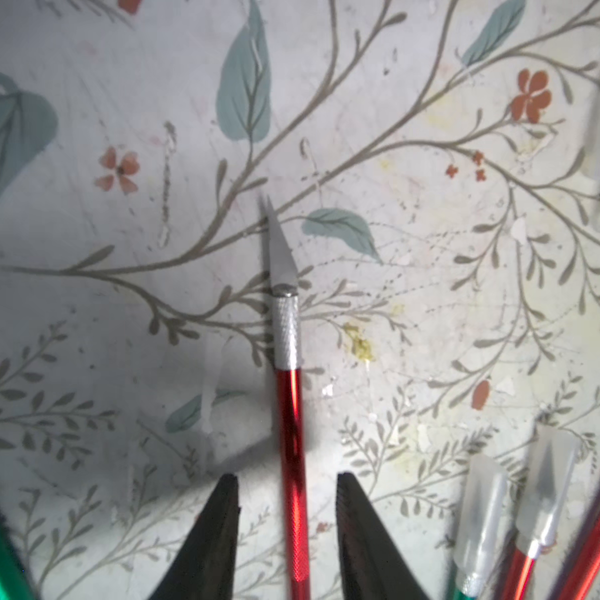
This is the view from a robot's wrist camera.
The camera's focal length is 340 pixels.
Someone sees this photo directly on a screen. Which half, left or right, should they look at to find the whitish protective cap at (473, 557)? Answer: right
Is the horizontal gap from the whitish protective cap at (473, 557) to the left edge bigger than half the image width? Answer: yes
